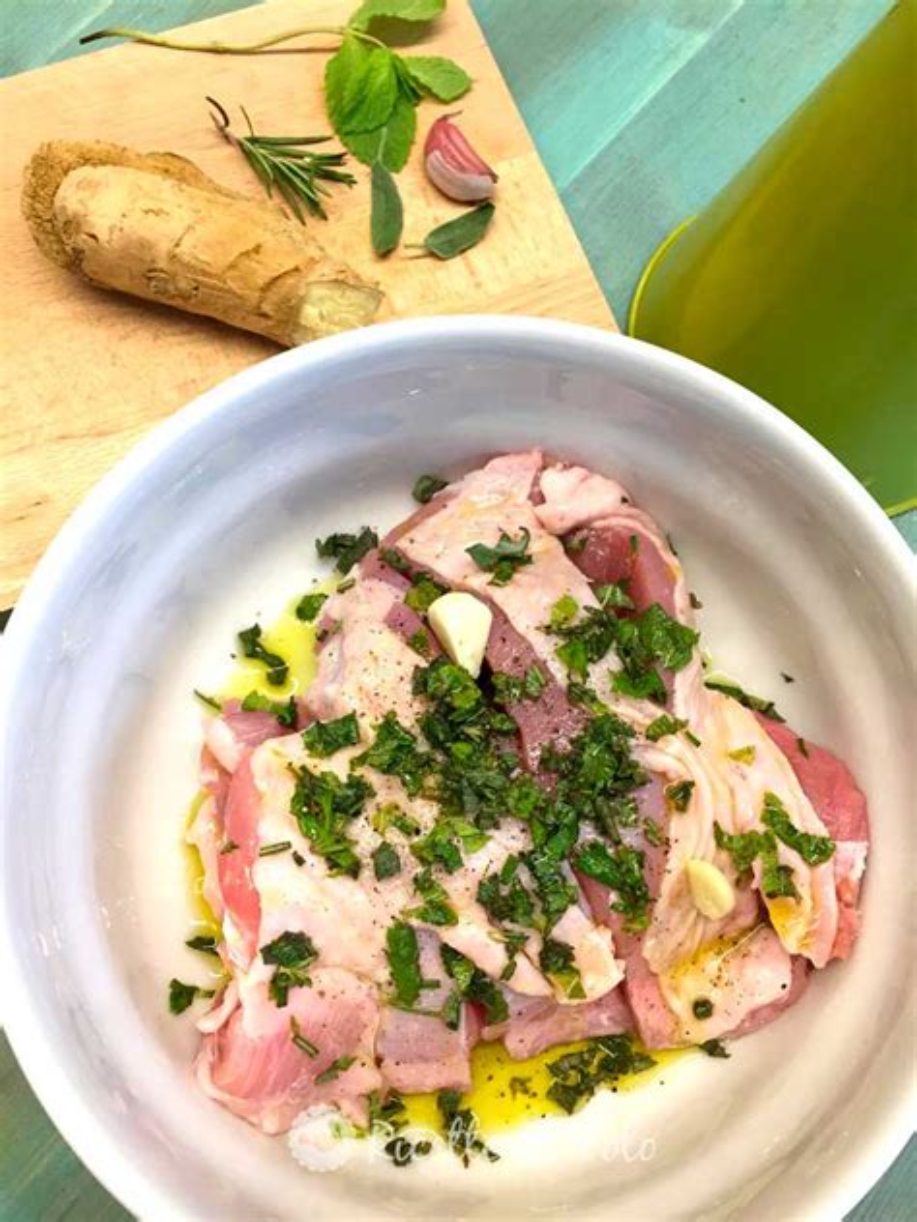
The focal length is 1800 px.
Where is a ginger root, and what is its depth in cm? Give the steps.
Location: (188, 242)
Edge pixels: (26, 176), (370, 316)
Span in the image = sqrt((370 - 26)^2 + (316 - 176)^2) = 371 px
Physical span: about 12.1 cm
Distance from the camera = focal length * physical span / span in the image = 1800 * 12.1 / 371 = 58.7 cm
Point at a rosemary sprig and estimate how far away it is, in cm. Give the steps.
Location: (287, 163)
Edge pixels: (207, 99), (351, 186)
Span in the image = sqrt((351 - 207)^2 + (186 - 99)^2) = 168 px
Physical span: about 5.7 cm
Distance from the camera = focal length * physical span / span in the image = 1800 * 5.7 / 168 = 61.1 cm
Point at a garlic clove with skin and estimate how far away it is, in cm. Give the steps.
Location: (457, 165)
Edge pixels: (430, 128), (480, 200)
Span in the image = sqrt((480 - 430)^2 + (200 - 128)^2) = 88 px
Physical span: about 2.9 cm
Distance from the camera = focal length * physical span / span in the image = 1800 * 2.9 / 88 = 59.3 cm
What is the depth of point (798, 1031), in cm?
52.8
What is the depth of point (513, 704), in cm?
53.2
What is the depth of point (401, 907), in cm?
51.6
